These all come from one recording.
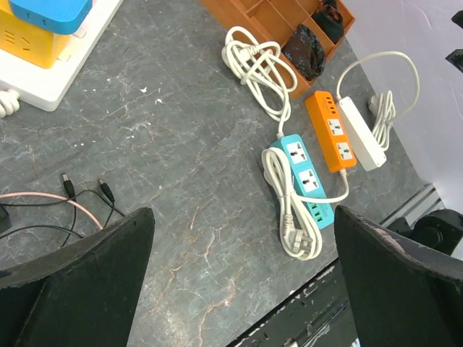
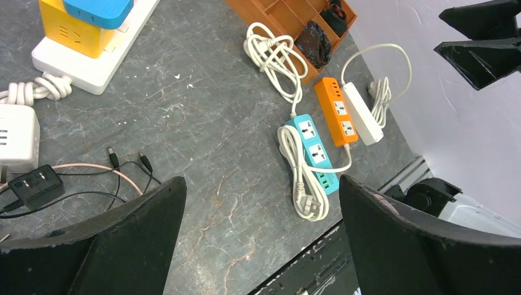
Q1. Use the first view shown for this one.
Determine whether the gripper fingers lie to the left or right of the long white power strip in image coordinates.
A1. right

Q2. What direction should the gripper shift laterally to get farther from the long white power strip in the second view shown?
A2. right

